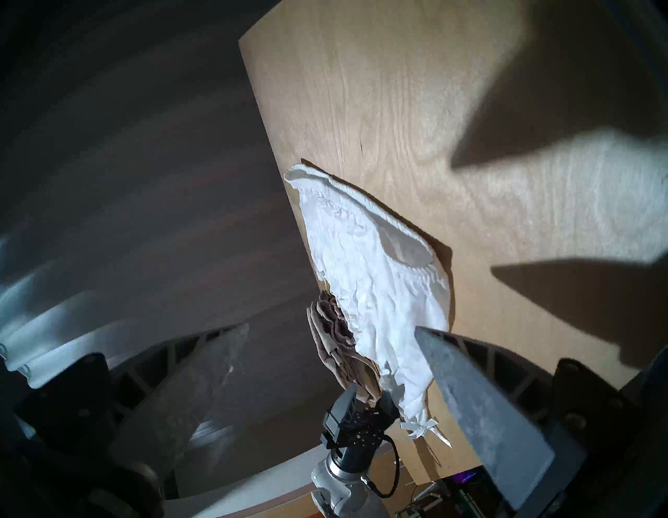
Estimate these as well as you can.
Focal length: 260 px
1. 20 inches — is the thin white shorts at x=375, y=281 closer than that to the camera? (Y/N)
Y
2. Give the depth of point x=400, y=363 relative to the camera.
11.8 inches
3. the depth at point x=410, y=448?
21.3 inches
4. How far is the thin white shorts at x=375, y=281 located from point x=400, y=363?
4.6 inches
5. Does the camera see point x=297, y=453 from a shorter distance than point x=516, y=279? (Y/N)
N
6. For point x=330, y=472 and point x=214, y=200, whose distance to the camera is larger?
point x=214, y=200
